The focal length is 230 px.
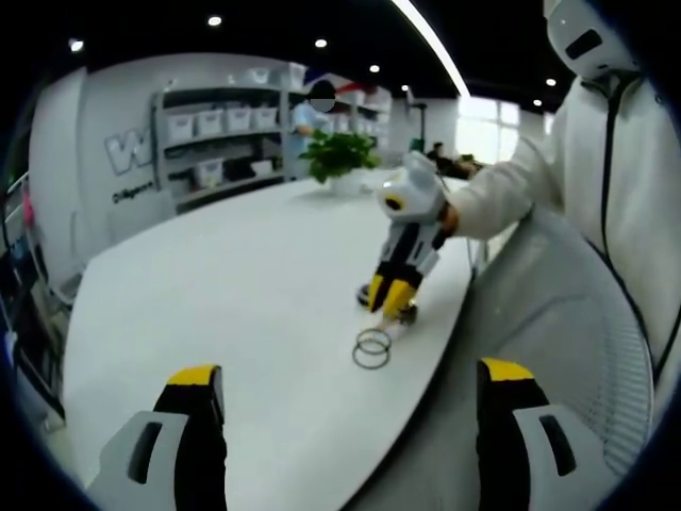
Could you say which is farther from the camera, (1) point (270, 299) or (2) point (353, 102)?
(2) point (353, 102)

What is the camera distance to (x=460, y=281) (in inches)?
15.32

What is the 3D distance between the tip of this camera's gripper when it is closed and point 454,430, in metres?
0.124

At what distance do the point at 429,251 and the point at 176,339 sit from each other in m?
0.376

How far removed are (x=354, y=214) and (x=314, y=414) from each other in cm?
63.5

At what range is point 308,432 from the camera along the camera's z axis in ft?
0.550

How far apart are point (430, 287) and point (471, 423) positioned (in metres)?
0.268

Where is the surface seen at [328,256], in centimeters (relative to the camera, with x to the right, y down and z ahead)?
(-3.8, -1.0, 48.1)

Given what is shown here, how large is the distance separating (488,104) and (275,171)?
4721mm

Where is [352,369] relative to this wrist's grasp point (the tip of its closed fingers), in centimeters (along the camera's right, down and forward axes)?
(0.4, 6.6, 12.2)

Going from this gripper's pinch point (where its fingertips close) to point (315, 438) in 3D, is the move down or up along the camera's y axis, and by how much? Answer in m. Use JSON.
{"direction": "down", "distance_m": 0.108}

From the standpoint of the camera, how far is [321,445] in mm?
156

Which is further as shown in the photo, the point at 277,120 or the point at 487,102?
the point at 487,102

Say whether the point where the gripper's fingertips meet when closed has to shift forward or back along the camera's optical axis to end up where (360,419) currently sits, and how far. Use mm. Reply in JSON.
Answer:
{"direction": "forward", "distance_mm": 66}

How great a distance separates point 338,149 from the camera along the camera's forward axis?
0.835 metres

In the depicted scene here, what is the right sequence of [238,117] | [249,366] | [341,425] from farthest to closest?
1. [238,117]
2. [249,366]
3. [341,425]

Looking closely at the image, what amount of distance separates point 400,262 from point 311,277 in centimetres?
18.0

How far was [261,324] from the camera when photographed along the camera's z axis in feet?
0.986

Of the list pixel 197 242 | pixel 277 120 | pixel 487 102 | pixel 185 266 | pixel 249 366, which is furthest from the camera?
pixel 487 102

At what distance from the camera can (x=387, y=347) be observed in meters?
0.265

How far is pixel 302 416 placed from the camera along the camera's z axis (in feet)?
0.602

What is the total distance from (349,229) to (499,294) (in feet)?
1.428

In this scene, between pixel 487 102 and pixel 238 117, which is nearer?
pixel 238 117

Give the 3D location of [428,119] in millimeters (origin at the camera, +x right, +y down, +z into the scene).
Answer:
(1947, -3342, 4376)

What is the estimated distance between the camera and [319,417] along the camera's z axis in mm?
183

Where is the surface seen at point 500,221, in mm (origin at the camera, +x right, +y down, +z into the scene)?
(234, -58, 283)

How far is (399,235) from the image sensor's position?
0.988ft
